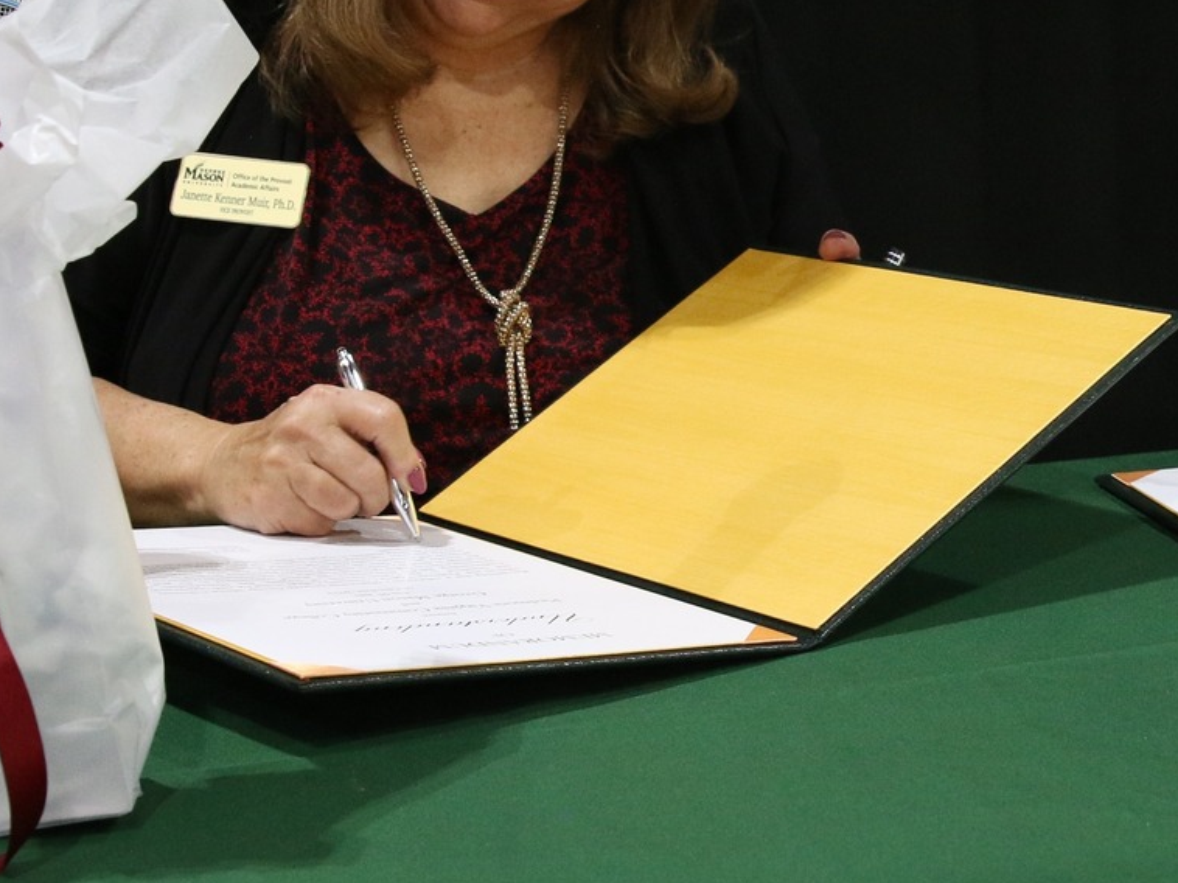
real length of the yellow folder page seen at column 794, row 431 in feet?
1.0 ft
Along the viewing direction, how far away is the yellow folder page seen at column 794, row 431 in feet?
4.1 ft
